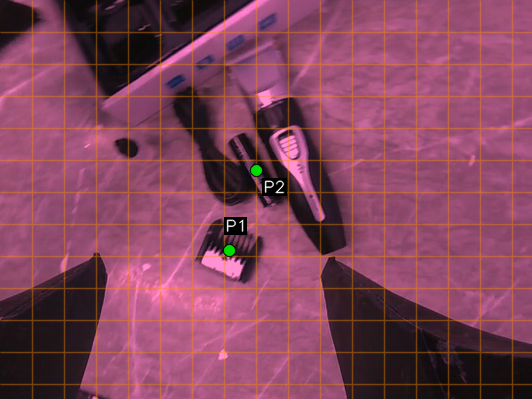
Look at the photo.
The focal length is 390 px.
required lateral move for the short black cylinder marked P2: right
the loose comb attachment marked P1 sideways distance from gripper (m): 0.008 right
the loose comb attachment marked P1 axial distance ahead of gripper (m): 0.114
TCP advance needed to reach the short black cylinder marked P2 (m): 0.158
